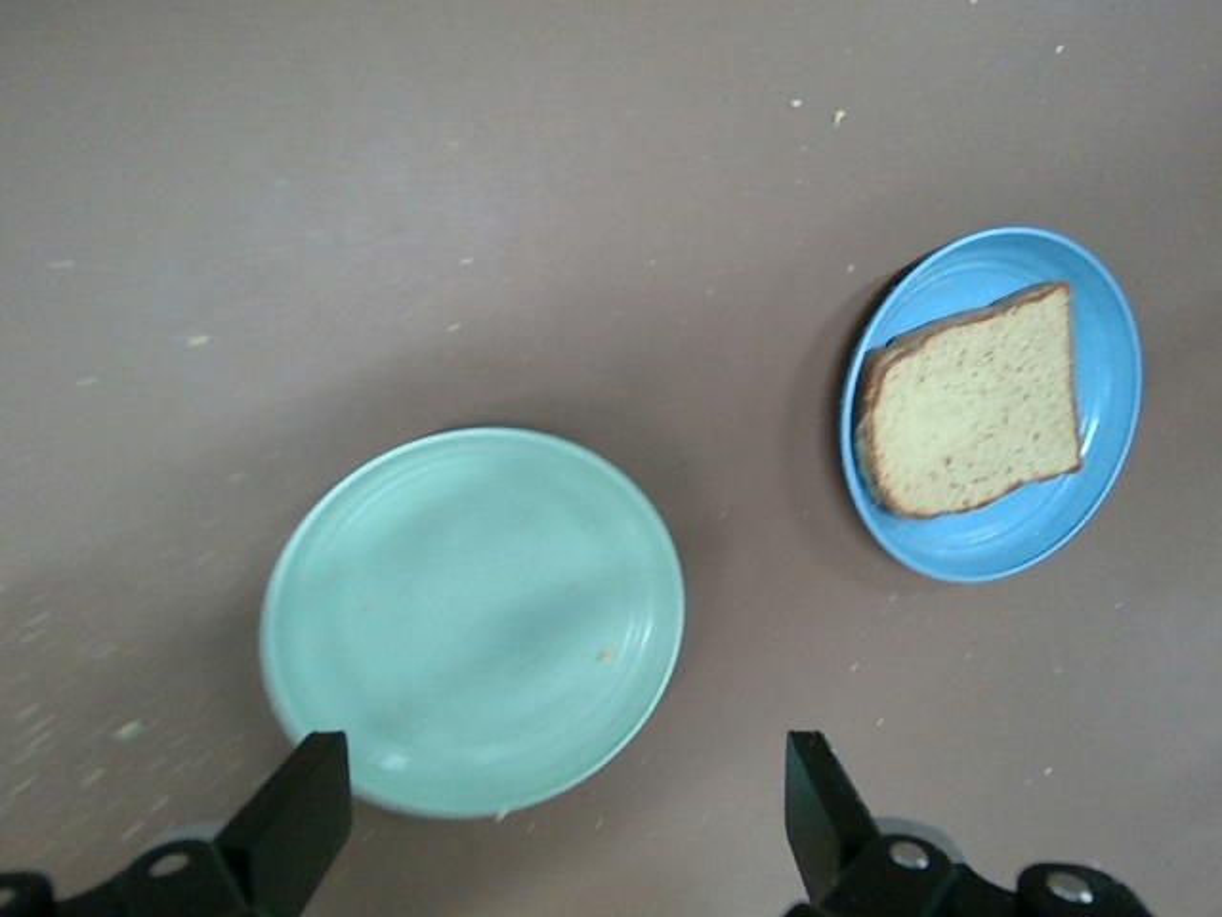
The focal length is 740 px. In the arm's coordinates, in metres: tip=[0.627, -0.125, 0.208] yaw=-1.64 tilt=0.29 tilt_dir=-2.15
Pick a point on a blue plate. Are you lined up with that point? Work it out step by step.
Blue plate: pixel (990, 543)
Going straight down, the gripper lands at: (486, 500)
Gap right in the image ≈ 0.298 m
Gap up in the image ≈ -0.052 m
Image right, in the arm's axes = (cos(yaw), sin(yaw)) = (cos(-1.64), sin(-1.64)) = (-0.069, -0.998)
Image up, in the arm's axes = (-sin(yaw), cos(yaw)) = (0.998, -0.069)
Move = gap right × image right + gap up × image up = 0.298 × (-0.069, -0.998) + (-0.052) × (0.998, -0.069) = (-0.072, -0.294) m
New position = tip + move = (0.627, -0.125) + (-0.072, -0.294) = (0.555, -0.419) m
Length of the move = √((-0.072)² + (-0.294)²) = 0.303 m
Lined up (within 0.02 m)? 0.303 ≥ 0.02, so no
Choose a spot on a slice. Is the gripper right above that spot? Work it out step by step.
Slice: pixel (969, 405)
Going straight down, the gripper lands at: (486, 500)
Gap right in the image ≈ 0.265 m
Gap up in the image ≈ 0.035 m
Image right, in the arm's axes = (cos(yaw), sin(yaw)) = (cos(-1.64), sin(-1.64)) = (-0.069, -0.998)
Image up, in the arm's axes = (-sin(yaw), cos(yaw)) = (0.998, -0.069)
Move = gap right × image right + gap up × image up = 0.265 × (-0.069, -0.998) + 0.035 × (0.998, -0.069) = (0.017, -0.267) m
New position = tip + move = (0.627, -0.125) + (0.017, -0.267) = (0.644, -0.392) m
Length of the move = √(0.017² + (-0.267)²) = 0.268 m
Lined up (within 0.02 m)? 0.268 ≥ 0.02, so no
